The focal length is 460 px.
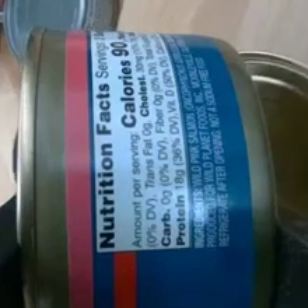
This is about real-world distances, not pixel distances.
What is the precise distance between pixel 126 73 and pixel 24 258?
0.037 metres

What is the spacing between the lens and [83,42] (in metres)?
0.088

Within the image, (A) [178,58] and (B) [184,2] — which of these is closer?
(A) [178,58]

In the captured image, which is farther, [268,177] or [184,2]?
[184,2]

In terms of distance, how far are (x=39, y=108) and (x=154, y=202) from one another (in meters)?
0.025

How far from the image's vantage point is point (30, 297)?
75 mm

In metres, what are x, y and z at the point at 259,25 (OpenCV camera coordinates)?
(0.045, -0.056, 0.201)

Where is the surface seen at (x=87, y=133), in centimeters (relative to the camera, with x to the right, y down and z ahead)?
(-1.1, -0.3, 7.6)

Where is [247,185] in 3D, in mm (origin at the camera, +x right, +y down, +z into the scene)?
(16, 5, 82)

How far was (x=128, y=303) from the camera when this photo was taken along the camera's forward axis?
78 millimetres

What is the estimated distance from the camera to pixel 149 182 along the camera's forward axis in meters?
0.077

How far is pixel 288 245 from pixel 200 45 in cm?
4.2

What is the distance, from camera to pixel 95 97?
3.10 inches

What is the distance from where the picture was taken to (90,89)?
0.080 metres

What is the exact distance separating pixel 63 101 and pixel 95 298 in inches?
1.32

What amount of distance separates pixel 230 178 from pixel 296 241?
0.049 feet

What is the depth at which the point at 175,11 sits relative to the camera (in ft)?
0.742

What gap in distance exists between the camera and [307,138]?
0.504 ft

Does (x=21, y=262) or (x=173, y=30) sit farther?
(x=173, y=30)

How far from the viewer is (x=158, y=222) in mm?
76
